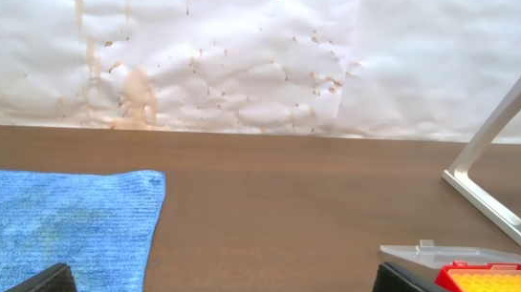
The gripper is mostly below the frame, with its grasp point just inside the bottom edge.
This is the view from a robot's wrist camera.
State whether the cloth seen at (10, 222) appears left or right of the gripper.
left
